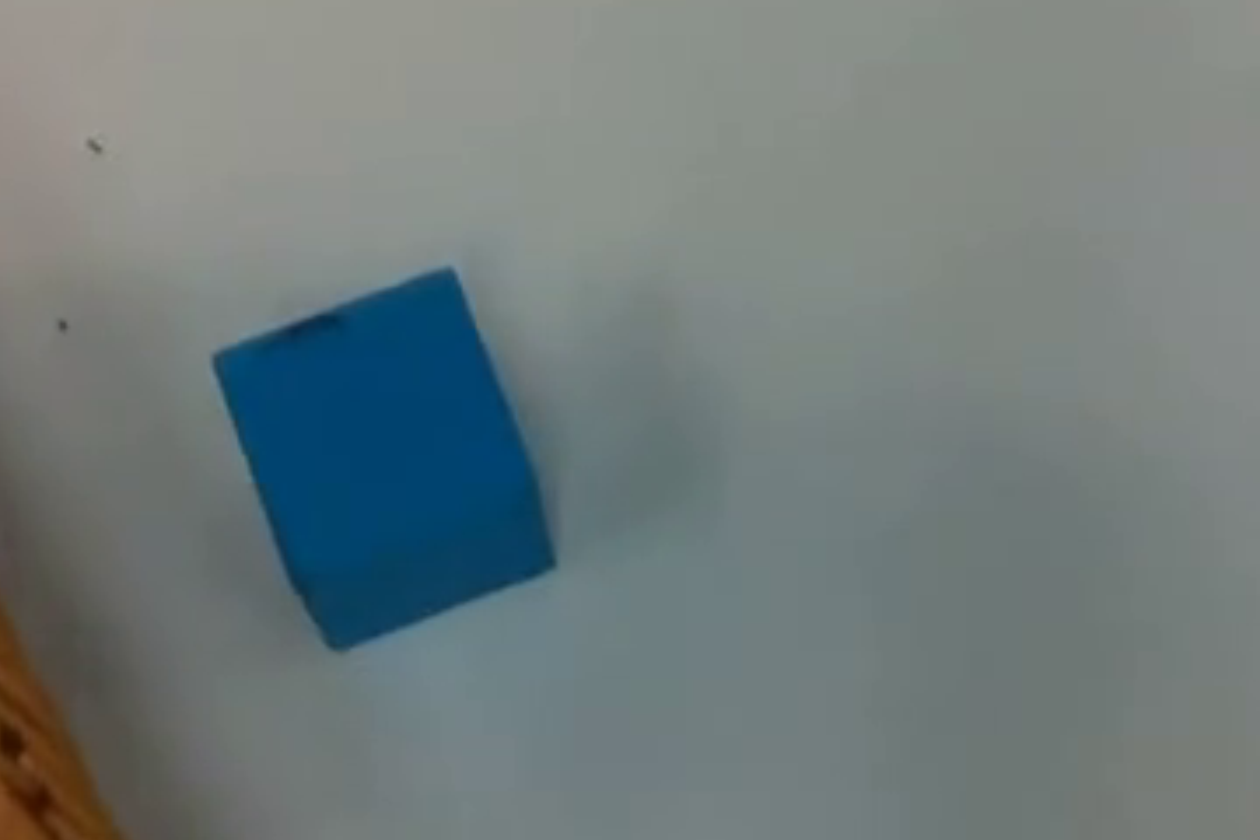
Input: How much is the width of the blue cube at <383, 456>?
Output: Close to 49 mm.
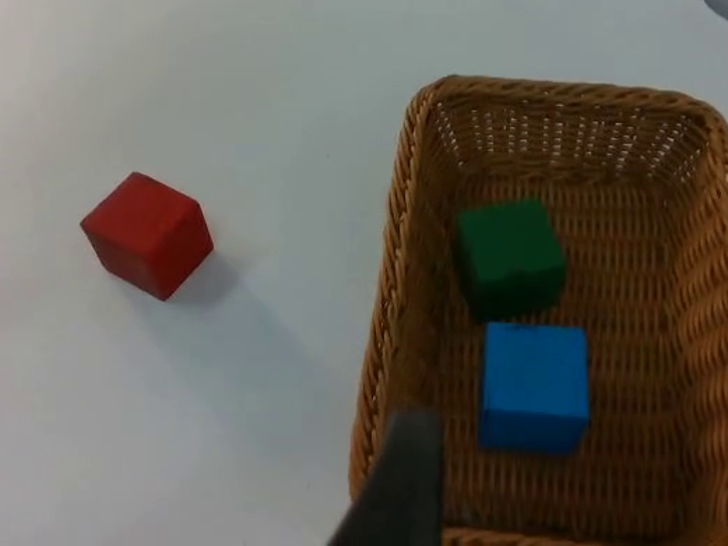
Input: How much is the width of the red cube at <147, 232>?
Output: Close to 68 mm.
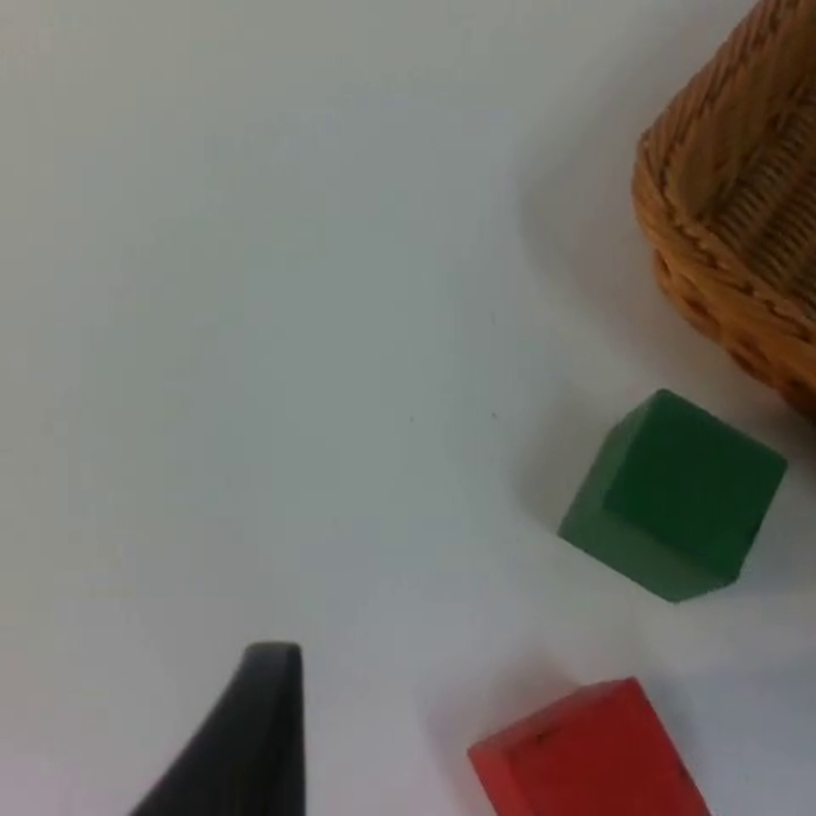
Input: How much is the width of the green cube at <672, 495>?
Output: Close to 63 mm.
